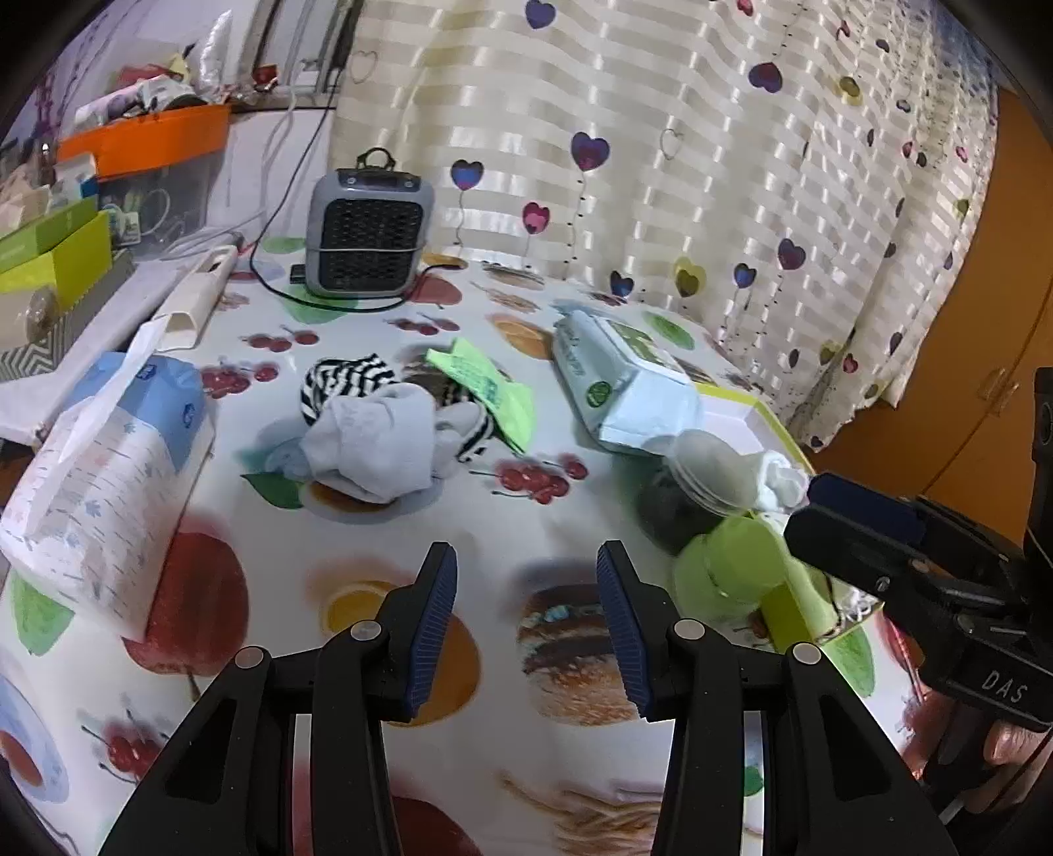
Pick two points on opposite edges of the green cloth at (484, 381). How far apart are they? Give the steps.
Real span ≈ 8.6 cm
Edges: (451, 347), (533, 432)
Span in pixels = √((533 − 451)² + (432 − 347)²) = 118 px
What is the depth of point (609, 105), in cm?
42.6
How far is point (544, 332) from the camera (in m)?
0.437
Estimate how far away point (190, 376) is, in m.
0.163
